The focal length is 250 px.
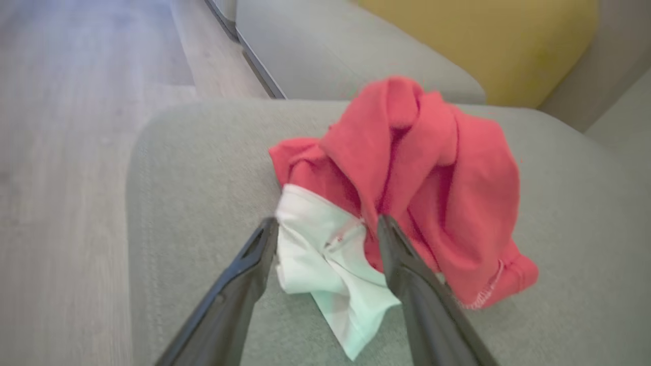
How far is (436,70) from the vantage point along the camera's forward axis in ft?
2.50

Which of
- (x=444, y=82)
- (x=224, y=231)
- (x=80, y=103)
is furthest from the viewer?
(x=80, y=103)

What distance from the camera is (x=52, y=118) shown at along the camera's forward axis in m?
0.75

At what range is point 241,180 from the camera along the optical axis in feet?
0.80

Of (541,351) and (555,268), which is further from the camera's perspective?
(555,268)

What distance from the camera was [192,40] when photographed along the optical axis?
1.40m

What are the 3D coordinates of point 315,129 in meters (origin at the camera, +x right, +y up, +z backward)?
(-0.012, 0.071, -0.330)

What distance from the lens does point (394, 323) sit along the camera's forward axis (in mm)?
171

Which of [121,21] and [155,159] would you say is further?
[121,21]

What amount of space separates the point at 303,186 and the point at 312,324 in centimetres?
8.8

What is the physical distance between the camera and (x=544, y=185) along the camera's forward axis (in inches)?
15.21

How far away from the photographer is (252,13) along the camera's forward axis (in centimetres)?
112.1

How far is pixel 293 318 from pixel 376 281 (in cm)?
5.9

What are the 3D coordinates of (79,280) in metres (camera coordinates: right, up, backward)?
(-0.471, -0.185, -0.472)

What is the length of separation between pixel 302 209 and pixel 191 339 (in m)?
0.10

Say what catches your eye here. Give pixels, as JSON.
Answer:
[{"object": "red garment", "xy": [437, 168]}]

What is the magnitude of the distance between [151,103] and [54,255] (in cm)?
61.7

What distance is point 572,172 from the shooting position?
459 mm
